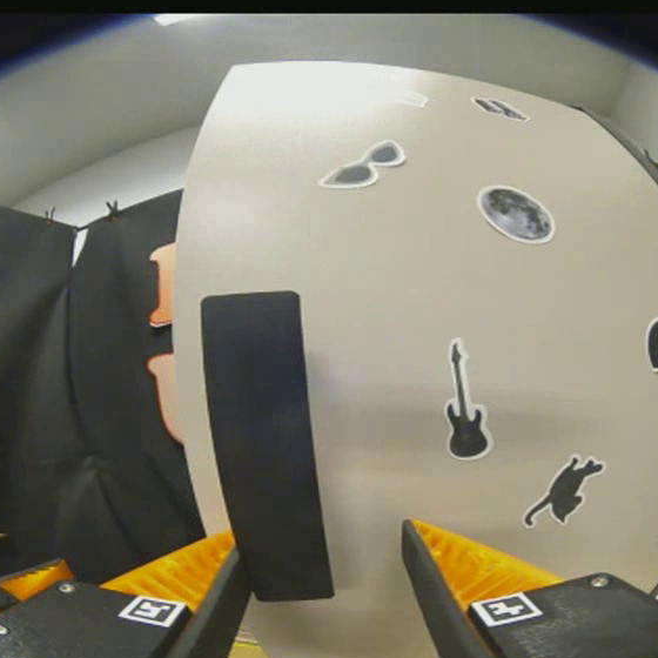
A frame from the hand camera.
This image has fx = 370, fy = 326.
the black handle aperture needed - 3.2 cm
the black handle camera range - 11.6 cm
